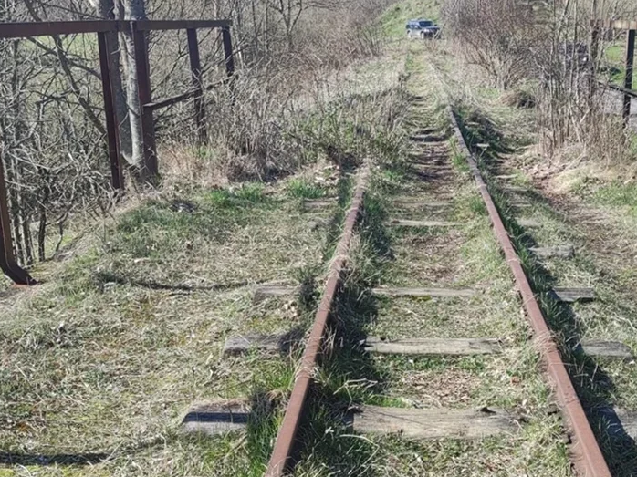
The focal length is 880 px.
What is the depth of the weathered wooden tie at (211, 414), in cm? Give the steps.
Edge pixels: (181, 419), (250, 416)
True size: about 31.5 cm
Size in the image = sqrt((250 - 181)^2 + (419 - 416)^2) = 69 px
Distance from the camera = focal length * true size / size in the image = 880 * 31.5 / 69 = 401.7 cm
